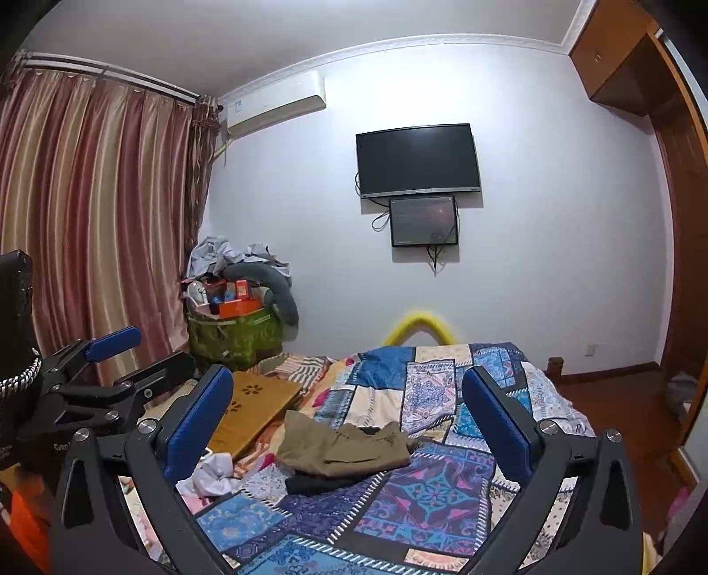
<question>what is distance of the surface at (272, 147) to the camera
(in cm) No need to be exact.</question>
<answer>roughly 185 cm</answer>
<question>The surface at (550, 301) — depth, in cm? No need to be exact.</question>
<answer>roughly 139 cm</answer>
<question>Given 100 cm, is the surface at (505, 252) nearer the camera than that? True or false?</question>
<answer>false</answer>
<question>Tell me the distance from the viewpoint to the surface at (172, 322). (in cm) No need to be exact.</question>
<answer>roughly 167 cm</answer>
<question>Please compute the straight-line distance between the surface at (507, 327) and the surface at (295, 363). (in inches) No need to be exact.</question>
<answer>roughly 51 in</answer>
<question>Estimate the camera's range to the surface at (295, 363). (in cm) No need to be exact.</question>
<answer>roughly 124 cm</answer>
